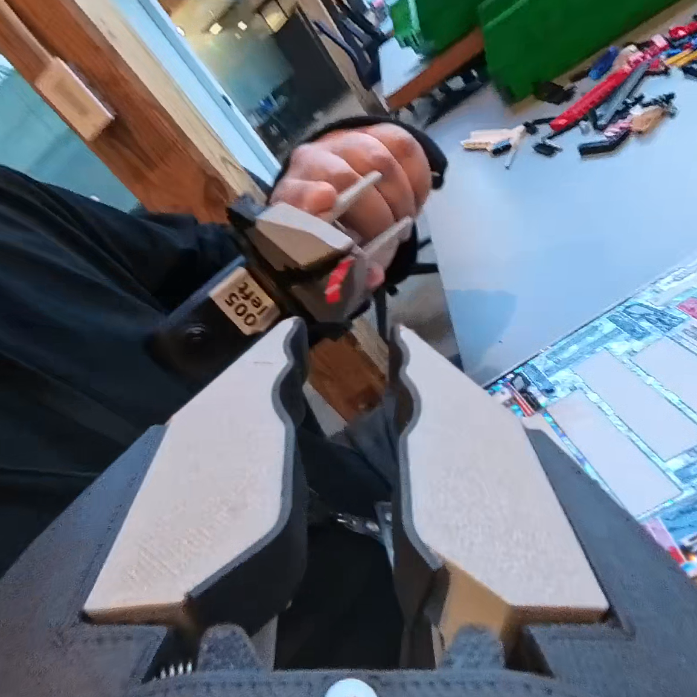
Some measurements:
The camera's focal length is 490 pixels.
> Tell me which of the surface at (x=7, y=96) and the surface at (x=668, y=93) is more distant from the lens. Tell me briefly.
the surface at (x=7, y=96)
> Length of the straight line joining the surface at (x=219, y=606) and the surface at (x=7, y=96)? Tell me briefly.
493.6 cm
> How far does the surface at (x=522, y=200) lie from the point of view of this shot? Tell me briefly.
Roughly 49.4 cm from the viewpoint.
> what depth is the surface at (x=569, y=372) at
Tell me briefly.
I'd estimate 29.4 cm.
> How far does the camera sit from the surface at (x=485, y=564)? Tell me briefly.
Maybe 6.7 cm.
> Depth reading at the surface at (x=219, y=606)? Tell me briefly.
That's 6.3 cm.
> How far does the surface at (x=426, y=250) lie from the point of view of this shot? Tell me briefly.
Roughly 205.5 cm from the viewpoint.
